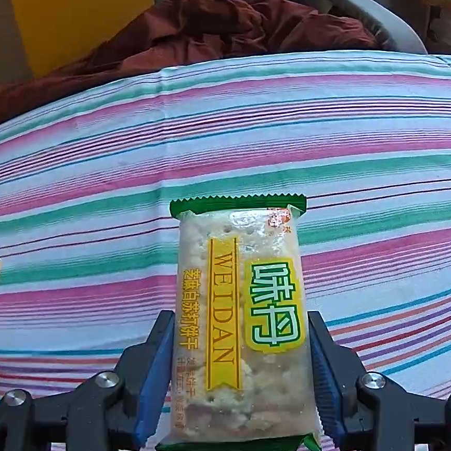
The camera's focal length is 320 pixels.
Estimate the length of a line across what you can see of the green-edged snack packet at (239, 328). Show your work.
Actual size ≈ 4.6 cm
Edge pixels: (175, 330), (307, 326)
Apparent size = √((307 - 175)² + (330 - 326)²) = 132 px
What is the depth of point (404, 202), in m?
0.181
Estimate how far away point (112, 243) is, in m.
0.183
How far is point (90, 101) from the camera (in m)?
0.279
